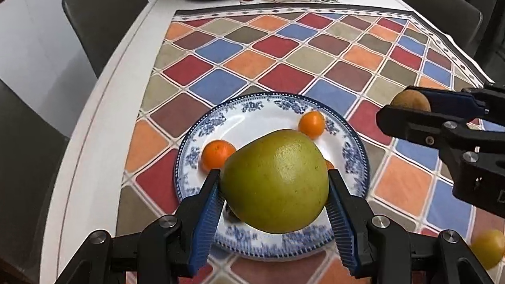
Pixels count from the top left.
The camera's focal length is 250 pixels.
**To end up at the yellow fruit at column 409, row 99, does the green pear have to move farther from the camera or closer to it?**
farther

**What horizontal direction, left or right, takes the yellow fruit at column 409, row 99 to the blue-and-white plate at column 248, row 117 in this picture?**
left

**Taking the yellow fruit at column 409, row 99 as the reference, is the blue-and-white plate at column 248, row 117 farther or closer from the camera's point of view?**
farther

**Looking at the gripper camera image, is the green pear wider than 2cm?**
Yes.

**Left or right: which way does the yellow fruit at column 409, row 99 travel to reach the green pear in this shot?**
left

**Given the green pear, is the blue-and-white plate at column 248, row 117 down or up from it in the picture?**
up

